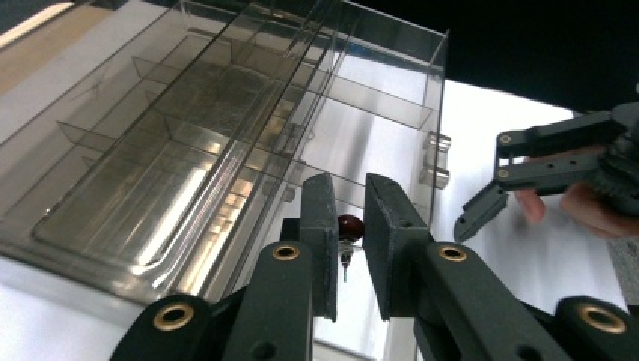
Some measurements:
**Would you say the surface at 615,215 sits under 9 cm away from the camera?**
no

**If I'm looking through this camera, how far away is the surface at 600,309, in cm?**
5.5

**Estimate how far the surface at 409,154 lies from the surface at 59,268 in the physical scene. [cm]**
24.8

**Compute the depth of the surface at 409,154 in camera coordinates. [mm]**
284

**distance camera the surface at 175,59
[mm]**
272

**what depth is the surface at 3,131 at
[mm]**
238

